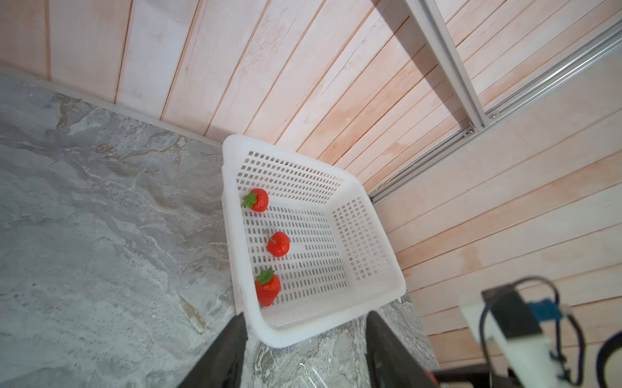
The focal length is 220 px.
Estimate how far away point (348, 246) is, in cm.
50.1
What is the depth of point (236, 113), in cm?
42.3
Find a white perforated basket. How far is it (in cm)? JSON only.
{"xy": [338, 272], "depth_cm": 46.7}
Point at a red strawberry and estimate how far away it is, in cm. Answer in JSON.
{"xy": [256, 199], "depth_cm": 36.9}
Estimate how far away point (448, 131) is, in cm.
65.8
